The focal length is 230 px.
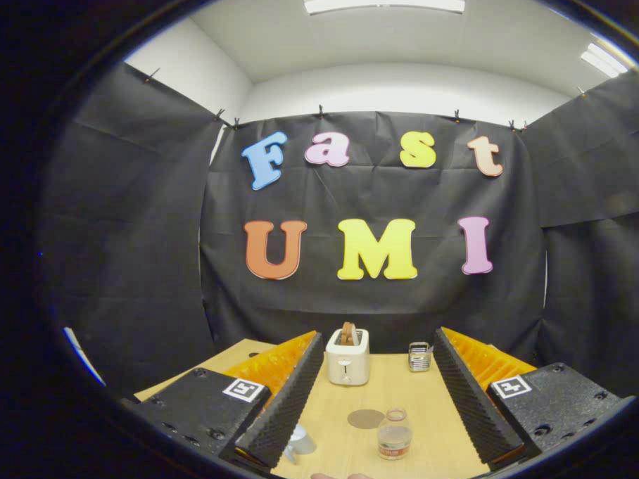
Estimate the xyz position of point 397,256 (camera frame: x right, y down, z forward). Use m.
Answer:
(0.337, 0.084, 0.954)

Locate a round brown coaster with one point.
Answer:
(365, 418)

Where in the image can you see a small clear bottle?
(395, 434)

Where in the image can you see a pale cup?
(300, 441)

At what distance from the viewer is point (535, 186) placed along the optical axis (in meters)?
0.809

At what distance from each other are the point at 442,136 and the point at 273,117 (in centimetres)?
107.1

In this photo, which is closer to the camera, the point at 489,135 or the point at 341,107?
the point at 489,135

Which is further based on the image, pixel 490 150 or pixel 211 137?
pixel 211 137

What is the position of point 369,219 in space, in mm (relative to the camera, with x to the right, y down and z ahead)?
(222, -103, 1023)

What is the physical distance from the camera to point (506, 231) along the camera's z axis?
0.850 metres

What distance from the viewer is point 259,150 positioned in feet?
4.084

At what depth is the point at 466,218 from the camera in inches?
35.60

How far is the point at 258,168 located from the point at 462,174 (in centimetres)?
108.6

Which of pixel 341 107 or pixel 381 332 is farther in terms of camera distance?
pixel 341 107

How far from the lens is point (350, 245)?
3.327ft

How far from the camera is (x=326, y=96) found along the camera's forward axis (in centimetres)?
132.0

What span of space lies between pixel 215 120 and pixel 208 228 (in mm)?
839

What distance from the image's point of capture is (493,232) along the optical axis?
2.798ft

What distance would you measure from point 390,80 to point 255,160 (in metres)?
1.154

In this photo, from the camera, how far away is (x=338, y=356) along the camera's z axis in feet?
1.957

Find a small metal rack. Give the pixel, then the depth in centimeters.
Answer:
(419, 356), 63.8 centimeters

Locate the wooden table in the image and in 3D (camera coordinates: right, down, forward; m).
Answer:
(405, 397), at (0.205, 0.520, 0.473)

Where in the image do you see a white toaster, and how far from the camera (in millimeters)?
[348,359], 589 millimeters
